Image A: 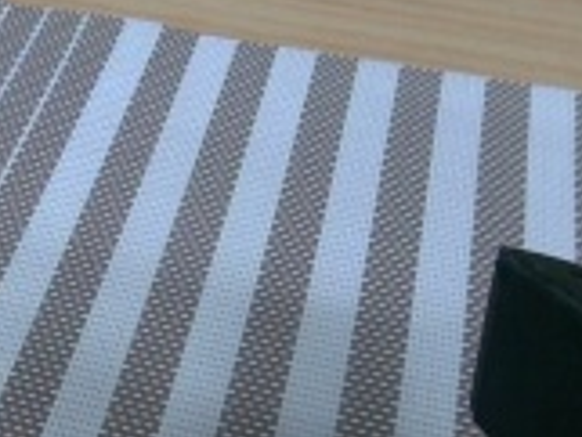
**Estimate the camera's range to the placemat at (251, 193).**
approx. 19.4 cm

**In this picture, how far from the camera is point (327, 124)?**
approx. 21.0 cm

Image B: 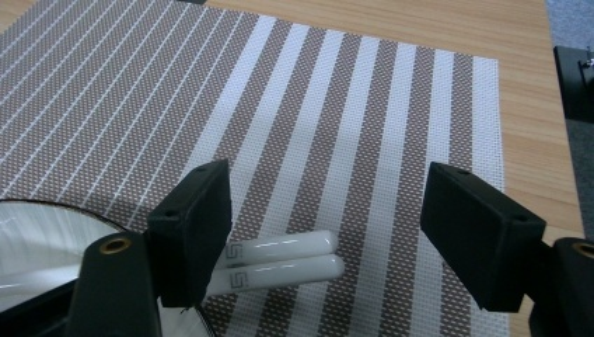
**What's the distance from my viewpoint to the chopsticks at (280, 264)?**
approx. 10.9 cm

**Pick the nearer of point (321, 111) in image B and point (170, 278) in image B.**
point (170, 278) in image B

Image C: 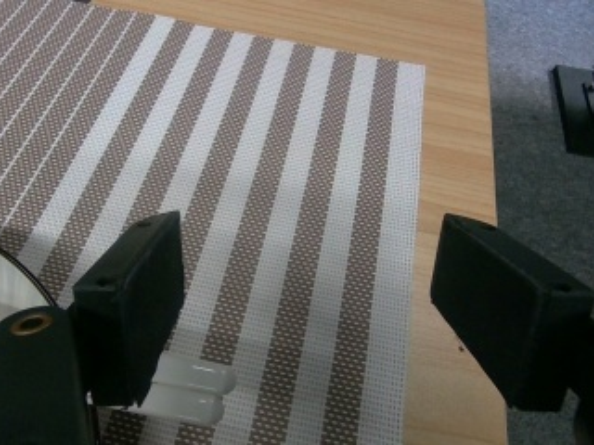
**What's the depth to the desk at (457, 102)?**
approx. 20.8 cm

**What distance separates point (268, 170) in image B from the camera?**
approx. 14.8 cm

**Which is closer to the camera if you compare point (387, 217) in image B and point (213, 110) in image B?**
point (387, 217) in image B

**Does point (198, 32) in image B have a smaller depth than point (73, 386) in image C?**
no

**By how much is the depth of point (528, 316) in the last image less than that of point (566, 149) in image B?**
8.3 cm

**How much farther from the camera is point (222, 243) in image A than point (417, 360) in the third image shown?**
3.8 cm

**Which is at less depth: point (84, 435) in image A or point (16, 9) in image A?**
point (84, 435) in image A

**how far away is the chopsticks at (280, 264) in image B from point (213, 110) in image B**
approx. 9.4 cm

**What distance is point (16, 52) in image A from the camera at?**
approx. 21.8 cm

